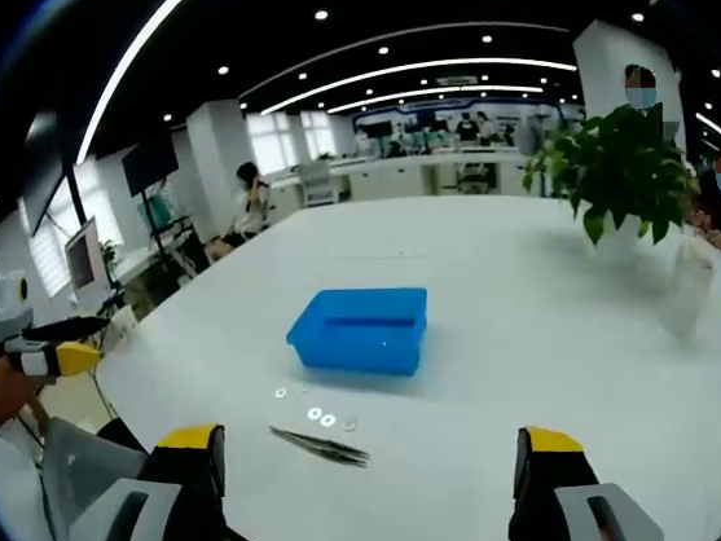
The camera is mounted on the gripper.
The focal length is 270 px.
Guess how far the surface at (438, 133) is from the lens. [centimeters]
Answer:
475.4 cm
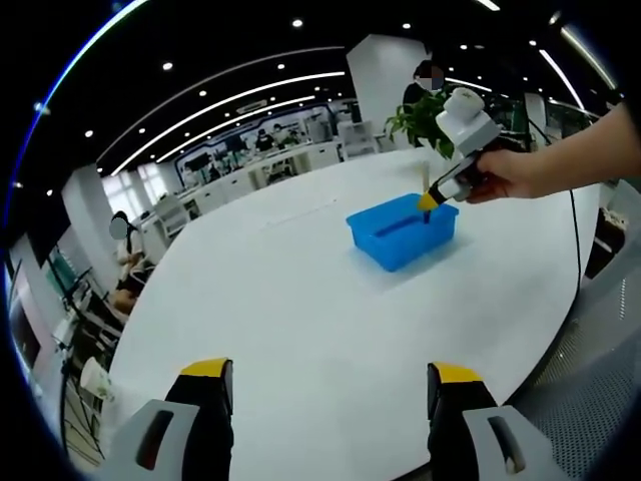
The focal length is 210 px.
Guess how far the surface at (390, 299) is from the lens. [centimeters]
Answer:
26.6 cm
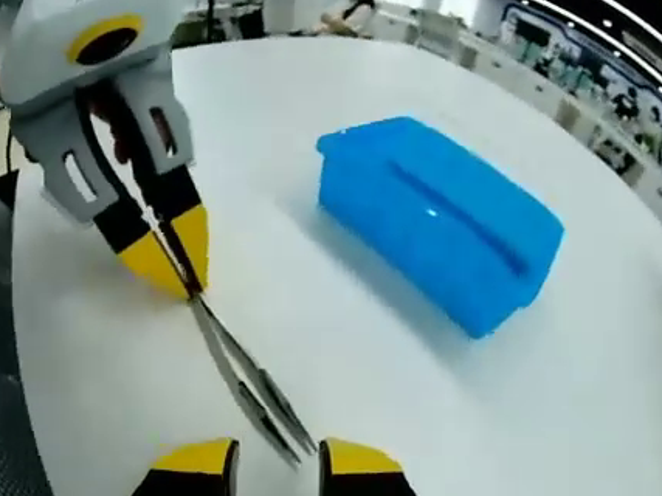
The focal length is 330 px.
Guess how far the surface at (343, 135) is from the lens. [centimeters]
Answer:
23.2 cm
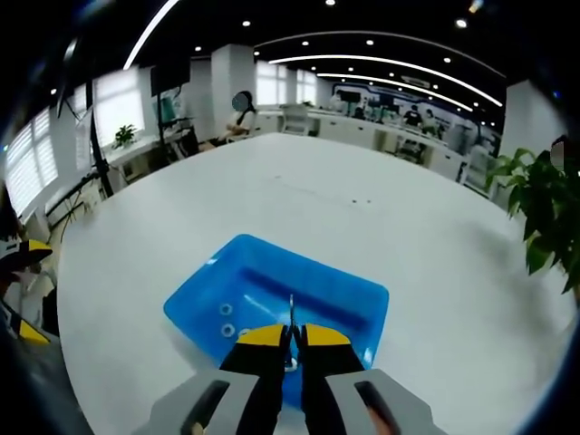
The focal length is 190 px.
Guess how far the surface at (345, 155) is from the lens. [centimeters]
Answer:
66.5 cm
